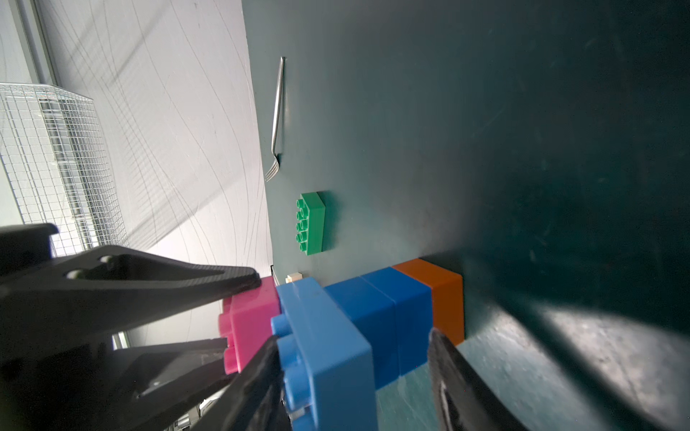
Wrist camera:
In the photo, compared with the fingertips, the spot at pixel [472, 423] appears lower.
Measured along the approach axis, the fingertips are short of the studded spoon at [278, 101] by 35 centimetres.
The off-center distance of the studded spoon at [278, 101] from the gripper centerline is 12 centimetres left.
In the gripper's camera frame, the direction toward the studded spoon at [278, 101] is up.
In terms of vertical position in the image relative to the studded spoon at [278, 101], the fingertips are further down.
